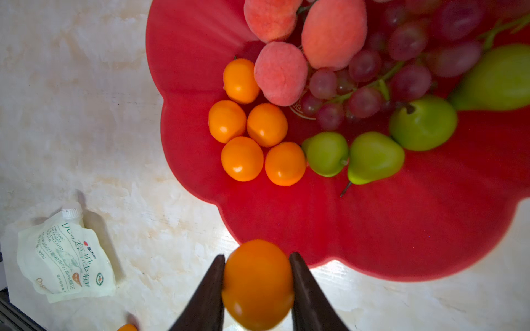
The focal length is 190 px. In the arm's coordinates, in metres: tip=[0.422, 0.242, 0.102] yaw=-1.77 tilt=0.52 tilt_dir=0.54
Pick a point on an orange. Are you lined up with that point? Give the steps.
Orange: at (258, 294)
Where the gripper would land: (256, 263)
Offset right in the picture ≈ 0.009 m
Offset up in the picture ≈ 0.003 m
Picture right, in the arm's axes = (cos(yaw), sin(yaw)) = (cos(-1.77), sin(-1.77)) = (-0.198, -0.980)
Picture up, in the arm's axes = (-sin(yaw), cos(yaw)) = (0.980, -0.198)
Move = offset right × picture right + offset up × picture up = 0.009 × (-0.198, -0.980) + 0.003 × (0.980, -0.198) = (0.001, -0.009) m
New position = tip + move = (0.422, 0.242) + (0.001, -0.009) = (0.423, 0.233) m
Length of the move = √(0.001² + (-0.009)²) = 0.009 m
Lined up (within 0.02 m)? 0.009 < 0.02, so yes
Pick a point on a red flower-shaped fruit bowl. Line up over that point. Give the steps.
Red flower-shaped fruit bowl: at (411, 226)
Where the gripper would land: (256, 263)
Offset right in the picture ≈ 0.079 m
Offset up in the picture ≈ 0.011 m
Picture right, in the arm's axes = (cos(yaw), sin(yaw)) = (cos(-1.77), sin(-1.77)) = (-0.198, -0.980)
Picture up, in the arm's axes = (-sin(yaw), cos(yaw)) = (0.980, -0.198)
Move = offset right × picture right + offset up × picture up = 0.079 × (-0.198, -0.980) + 0.011 × (0.980, -0.198) = (-0.005, -0.080) m
New position = tip + move = (0.422, 0.242) + (-0.005, -0.080) = (0.417, 0.162) m
Length of the move = √((-0.005)² + (-0.080)²) = 0.080 m
Lined up before the move (within 0.02 m)? 0.080 ≥ 0.02, so no
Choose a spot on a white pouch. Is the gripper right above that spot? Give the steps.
White pouch: at (63, 261)
Where the gripper would land: (256, 263)
Offset right in the picture ≈ -0.375 m
Offset up in the picture ≈ -0.131 m
Picture right, in the arm's axes = (cos(yaw), sin(yaw)) = (cos(-1.77), sin(-1.77)) = (-0.198, -0.980)
Picture up, in the arm's axes = (-sin(yaw), cos(yaw)) = (0.980, -0.198)
Move = offset right × picture right + offset up × picture up = -0.375 × (-0.198, -0.980) + (-0.131) × (0.980, -0.198) = (-0.054, 0.393) m
New position = tip + move = (0.422, 0.242) + (-0.054, 0.393) = (0.368, 0.635) m
Length of the move = √((-0.054)² + 0.393²) = 0.397 m
Lined up (within 0.02 m)? 0.397 ≥ 0.02, so no
